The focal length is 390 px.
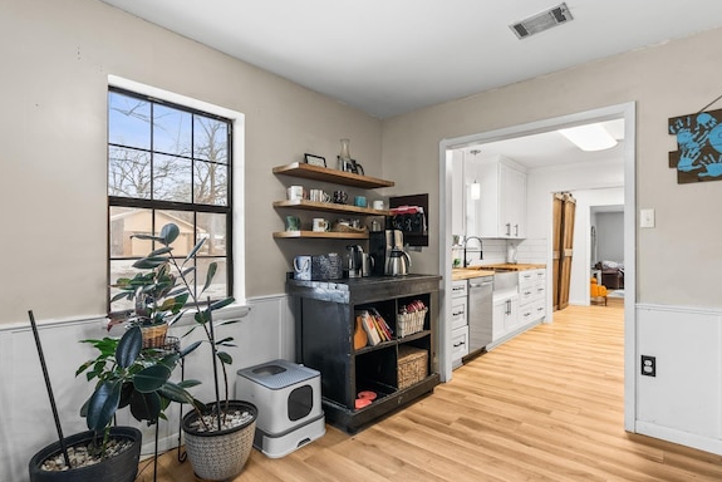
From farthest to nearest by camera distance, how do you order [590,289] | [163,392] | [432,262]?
[590,289] > [432,262] > [163,392]

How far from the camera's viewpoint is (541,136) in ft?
15.1

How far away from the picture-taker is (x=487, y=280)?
4449mm

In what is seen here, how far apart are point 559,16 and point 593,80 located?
754 mm

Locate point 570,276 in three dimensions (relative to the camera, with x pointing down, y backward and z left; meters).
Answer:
(0.70, -7.55, -4.14)

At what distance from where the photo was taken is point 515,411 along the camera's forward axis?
2897mm

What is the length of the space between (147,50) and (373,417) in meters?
2.75

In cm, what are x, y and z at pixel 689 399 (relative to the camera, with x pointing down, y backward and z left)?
(99, -238, -205)

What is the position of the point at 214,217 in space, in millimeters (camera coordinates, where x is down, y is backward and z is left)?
(-165, -2747, 1042)

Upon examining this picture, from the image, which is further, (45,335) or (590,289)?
(590,289)

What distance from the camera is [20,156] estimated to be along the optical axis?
1861mm

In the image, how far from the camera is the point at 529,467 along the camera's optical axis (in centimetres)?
217

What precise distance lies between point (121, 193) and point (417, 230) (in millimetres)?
2385

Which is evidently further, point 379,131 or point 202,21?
point 379,131

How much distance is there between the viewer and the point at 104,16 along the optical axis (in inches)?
84.0

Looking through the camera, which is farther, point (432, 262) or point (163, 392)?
point (432, 262)

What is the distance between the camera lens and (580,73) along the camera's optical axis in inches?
110

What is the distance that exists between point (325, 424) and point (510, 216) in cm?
445

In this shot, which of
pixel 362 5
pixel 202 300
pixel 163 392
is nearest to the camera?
pixel 163 392

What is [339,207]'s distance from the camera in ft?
10.3

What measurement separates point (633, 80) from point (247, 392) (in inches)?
130

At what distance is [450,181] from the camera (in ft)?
11.7

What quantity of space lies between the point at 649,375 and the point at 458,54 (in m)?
2.51
